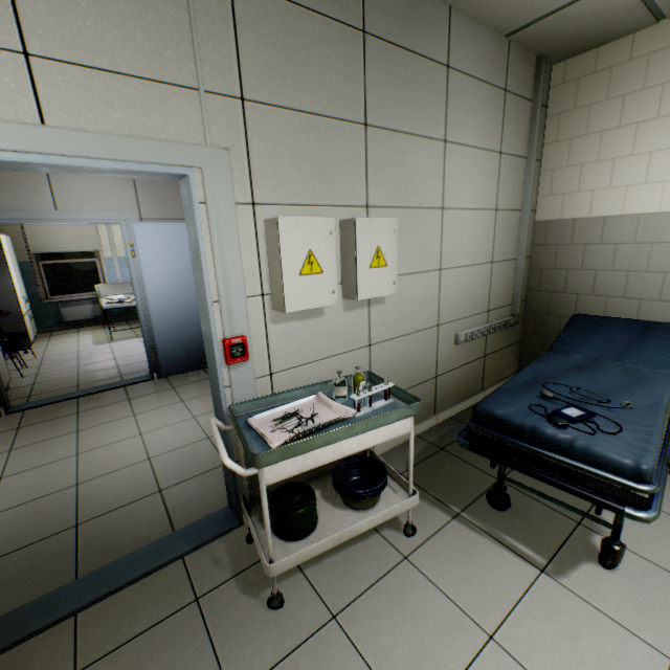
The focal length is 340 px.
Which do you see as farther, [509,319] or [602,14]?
[509,319]

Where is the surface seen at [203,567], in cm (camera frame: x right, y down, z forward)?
(-74, 130, 188)

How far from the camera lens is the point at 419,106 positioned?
7.74ft

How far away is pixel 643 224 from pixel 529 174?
1.07 metres

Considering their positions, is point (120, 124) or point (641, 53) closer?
point (120, 124)

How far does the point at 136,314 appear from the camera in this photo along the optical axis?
8734mm

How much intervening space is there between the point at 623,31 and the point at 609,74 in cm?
28

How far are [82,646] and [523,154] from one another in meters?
4.71

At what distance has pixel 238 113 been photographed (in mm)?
1666

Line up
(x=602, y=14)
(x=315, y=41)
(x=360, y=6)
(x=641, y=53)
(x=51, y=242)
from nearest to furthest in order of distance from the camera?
(x=315, y=41), (x=360, y=6), (x=602, y=14), (x=641, y=53), (x=51, y=242)

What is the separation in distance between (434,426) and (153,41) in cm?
324

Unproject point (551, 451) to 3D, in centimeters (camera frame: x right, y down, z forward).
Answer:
(103, 55, 159)

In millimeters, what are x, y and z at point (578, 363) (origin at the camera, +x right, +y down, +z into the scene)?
(1724, 204, 2373)

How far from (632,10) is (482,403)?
319 centimetres

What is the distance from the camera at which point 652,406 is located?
1749 millimetres

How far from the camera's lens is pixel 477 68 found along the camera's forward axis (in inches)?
104

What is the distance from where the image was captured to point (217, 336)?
1819mm

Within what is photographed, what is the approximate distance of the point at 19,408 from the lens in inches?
152

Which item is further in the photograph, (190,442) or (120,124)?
(190,442)

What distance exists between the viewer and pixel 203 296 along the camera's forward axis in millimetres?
1796

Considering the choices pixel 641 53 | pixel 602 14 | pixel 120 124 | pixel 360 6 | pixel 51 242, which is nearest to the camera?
pixel 120 124

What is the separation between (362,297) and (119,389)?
3.80m

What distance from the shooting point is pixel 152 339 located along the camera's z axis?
4.49m
